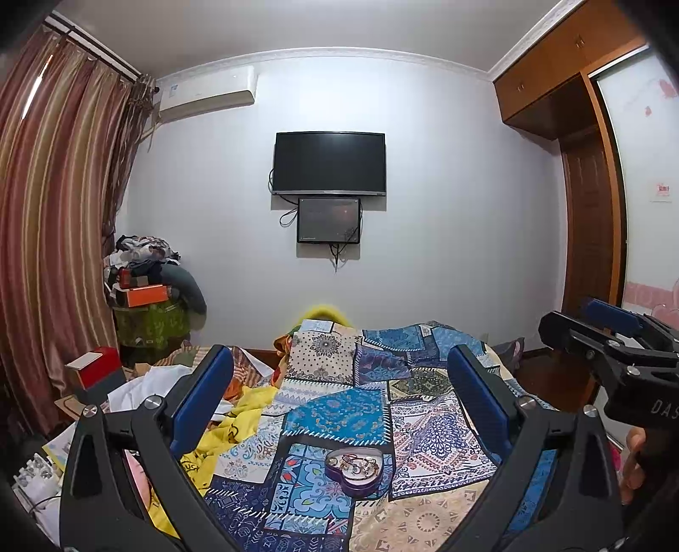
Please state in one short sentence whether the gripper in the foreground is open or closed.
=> The gripper is open.
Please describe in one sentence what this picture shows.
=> The picture shows a bedroom in which a heart-shaped box rests on a patchwork bedspread, with striped curtains and a pile of assorted belongings to the left and a wall-mounted screen beyond the bed.
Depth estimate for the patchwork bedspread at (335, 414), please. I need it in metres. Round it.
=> 0.52
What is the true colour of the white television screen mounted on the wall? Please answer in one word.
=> Black
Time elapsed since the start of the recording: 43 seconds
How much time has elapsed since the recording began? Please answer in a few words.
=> 43 seconds
